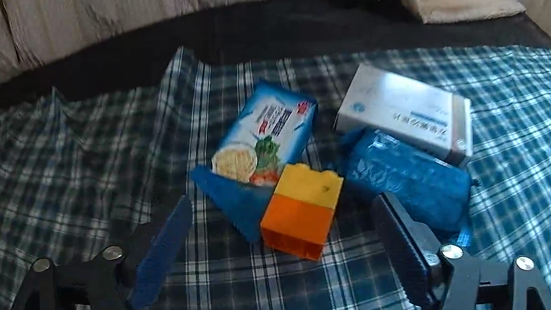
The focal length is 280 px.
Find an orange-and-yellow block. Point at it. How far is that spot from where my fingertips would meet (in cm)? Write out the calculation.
Where the fingertips would meet: pixel (283, 192), depth ~ 13.1 cm
Orange-and-yellow block: pixel (303, 216), depth ~ 12.9 cm
Ahead = object depth - fingertip depth = 12.9 - 13.1 = -0.2 cm
Right of the fingertips ~ 0.9 cm
Down from the fingertips ~ 1.2 cm
Straight-line distance = sqrt(ahead**2 + right**2 + down**2) = sqrt((-0.2)**2 + 0.9**2 + 1.2**2) = 1.5 cm
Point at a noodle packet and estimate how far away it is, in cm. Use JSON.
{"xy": [267, 137], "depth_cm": 17.6}
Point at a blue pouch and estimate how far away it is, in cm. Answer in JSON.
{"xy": [407, 184], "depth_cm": 14.8}
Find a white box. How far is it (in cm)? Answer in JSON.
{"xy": [407, 114], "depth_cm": 18.7}
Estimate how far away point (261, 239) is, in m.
0.150
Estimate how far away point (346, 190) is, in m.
0.159
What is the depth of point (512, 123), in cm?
20.3
